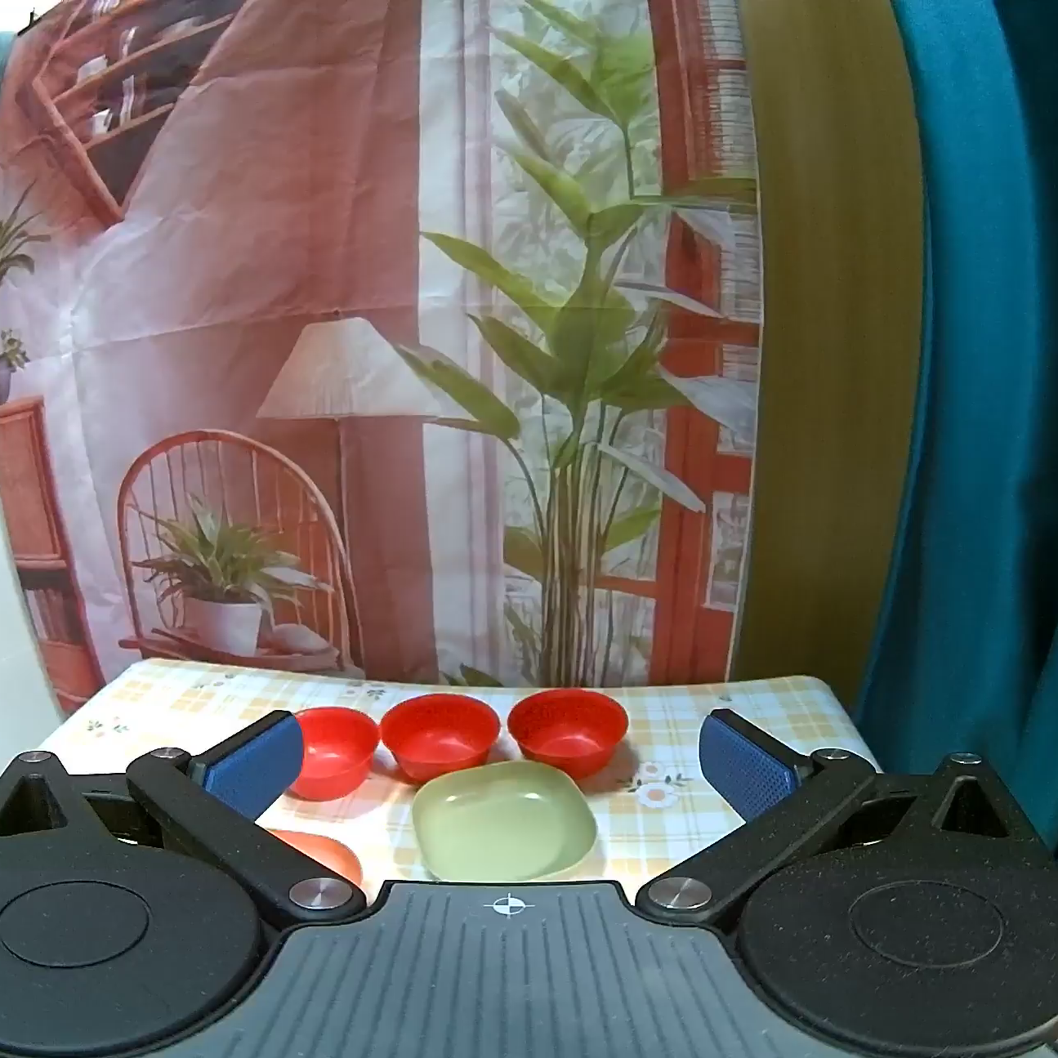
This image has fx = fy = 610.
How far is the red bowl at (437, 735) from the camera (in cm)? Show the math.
Physical size ≈ 11.6 cm
Opposite edges: (389, 748), (497, 716)
Apparent size = sqrt((497 - 389)^2 + (748 - 716)^2) = 113 px
Depth = focal length * physical size / apparent size = 610 * 11.6 / 113 = 62.6 cm
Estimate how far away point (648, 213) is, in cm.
59.3
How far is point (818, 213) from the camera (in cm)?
57.0
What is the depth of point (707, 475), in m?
0.692
